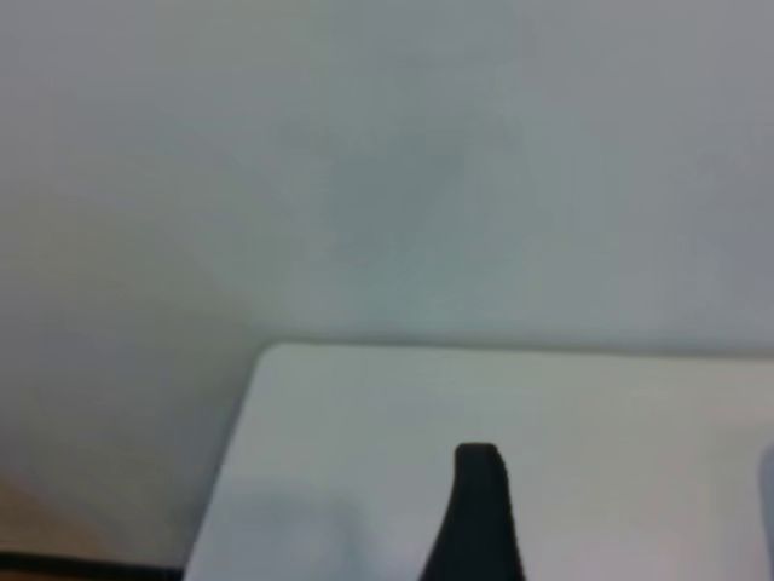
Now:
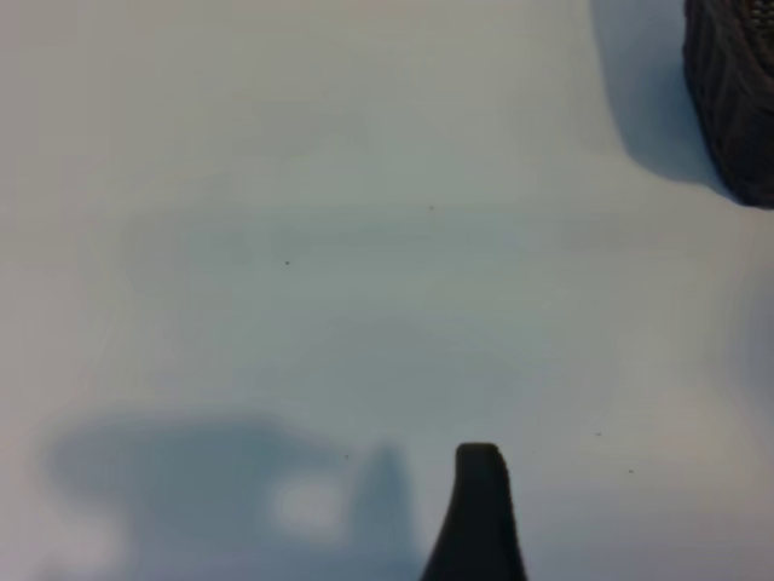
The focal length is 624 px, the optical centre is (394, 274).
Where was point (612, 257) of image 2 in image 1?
out of view
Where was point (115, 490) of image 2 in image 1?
out of view
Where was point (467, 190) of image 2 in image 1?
out of view
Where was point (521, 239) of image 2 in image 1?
out of view
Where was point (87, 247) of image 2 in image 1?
out of view
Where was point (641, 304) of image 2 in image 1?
out of view
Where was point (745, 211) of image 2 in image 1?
out of view
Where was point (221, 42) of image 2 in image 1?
[431, 487]
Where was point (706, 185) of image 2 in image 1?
out of view
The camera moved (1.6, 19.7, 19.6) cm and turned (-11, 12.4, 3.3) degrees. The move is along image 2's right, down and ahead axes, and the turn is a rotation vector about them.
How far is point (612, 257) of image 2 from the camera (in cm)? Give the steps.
Match in image 1: out of view, so can't triangulate
Depth ≈ 27.9 cm
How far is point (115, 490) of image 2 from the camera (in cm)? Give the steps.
Match in image 1: out of view, so can't triangulate
Depth ≈ 22.4 cm
